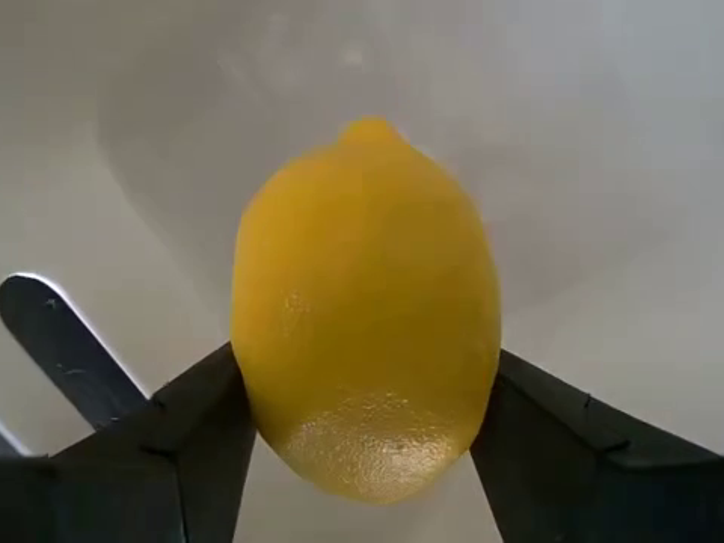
The distance of the plain white shallow tray located at (616, 166) from the glossy yellow oval lemon located at (367, 309) is about 109mm.
From the viewpoint of this photo, the plain white shallow tray located at (616, 166) is 150mm away.
Relative to the camera, the glossy yellow oval lemon located at (367, 309) sits at a depth of 79mm.
The actual distance between the spot at (17, 317) and the spot at (12, 358) is close to 15mm.
Measured point to point, the spot at (220, 118) and the spot at (83, 403) are 106mm apart.
Measured point to point, the spot at (153, 411) and the spot at (519, 287) are 122mm apart.
